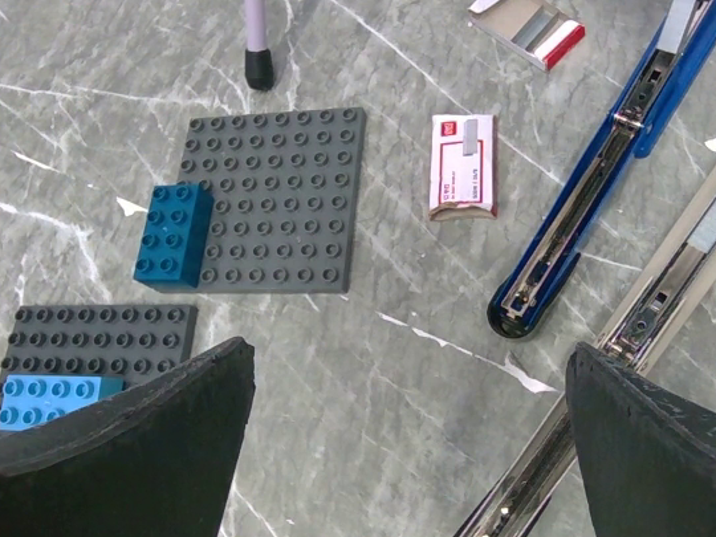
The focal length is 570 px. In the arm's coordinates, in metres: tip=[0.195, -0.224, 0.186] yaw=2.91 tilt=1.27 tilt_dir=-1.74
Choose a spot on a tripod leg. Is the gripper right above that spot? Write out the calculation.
Tripod leg: at (257, 31)
Where the gripper would land: (480, 433)
Gap right in the image ≈ -0.140 m
Gap up in the image ≈ 0.259 m
Image right, in the arm's axes = (cos(yaw), sin(yaw)) = (cos(2.91), sin(2.91)) = (-0.973, 0.230)
Image up, in the arm's axes = (-sin(yaw), cos(yaw)) = (-0.230, -0.973)
Move = gap right × image right + gap up × image up = -0.140 × (-0.973, 0.230) + 0.259 × (-0.230, -0.973) = (0.077, -0.284) m
New position = tip + move = (0.195, -0.224) + (0.077, -0.284) = (0.272, -0.508) m
Distance to move = √(0.077² + (-0.284)²) = 0.294 m
Lined up (within 0.02 m)? 0.294 ≥ 0.02, so no
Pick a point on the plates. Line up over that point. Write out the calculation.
Plates: at (275, 202)
Where the gripper would land: (480, 433)
Gap right in the image ≈ -0.127 m
Gap up in the image ≈ 0.144 m
Image right, in the arm's axes = (cos(yaw), sin(yaw)) = (cos(2.91), sin(2.91)) = (-0.973, 0.230)
Image up, in the arm's axes = (-sin(yaw), cos(yaw)) = (-0.230, -0.973)
Move = gap right × image right + gap up × image up = -0.127 × (-0.973, 0.230) + 0.144 × (-0.230, -0.973) = (0.090, -0.169) m
New position = tip + move = (0.195, -0.224) + (0.090, -0.169) = (0.285, -0.393) m
Distance to move = √(0.090² + (-0.169)²) = 0.191 m
Lined up before moving (within 0.02 m)? 0.191 ≥ 0.02, so no
